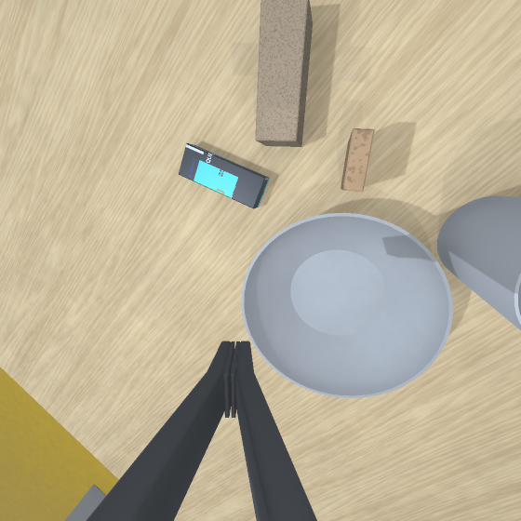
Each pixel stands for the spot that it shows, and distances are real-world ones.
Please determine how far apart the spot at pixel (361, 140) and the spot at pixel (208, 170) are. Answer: roughly 0.14 m
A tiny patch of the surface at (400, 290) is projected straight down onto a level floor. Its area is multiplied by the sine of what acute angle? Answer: roughly 50°
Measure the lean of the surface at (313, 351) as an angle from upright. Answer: roughly 48°
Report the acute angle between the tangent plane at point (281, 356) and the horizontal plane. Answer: roughly 57°
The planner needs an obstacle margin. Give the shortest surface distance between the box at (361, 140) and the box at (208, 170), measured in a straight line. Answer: roughly 0.07 m
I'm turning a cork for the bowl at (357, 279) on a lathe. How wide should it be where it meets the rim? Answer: roughly 0.16 m
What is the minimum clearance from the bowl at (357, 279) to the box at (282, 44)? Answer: roughly 0.06 m
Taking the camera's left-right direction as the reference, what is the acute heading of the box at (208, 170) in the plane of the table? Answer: roughly 22°
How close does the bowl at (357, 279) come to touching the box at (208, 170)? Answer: roughly 0.04 m
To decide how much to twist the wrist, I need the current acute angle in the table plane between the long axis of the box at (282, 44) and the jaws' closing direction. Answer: roughly 87°
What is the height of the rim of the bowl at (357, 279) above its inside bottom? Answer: roughly 0.04 m
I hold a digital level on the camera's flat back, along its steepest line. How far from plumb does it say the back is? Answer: roughly 68°
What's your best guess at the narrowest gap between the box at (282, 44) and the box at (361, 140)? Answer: roughly 0.04 m
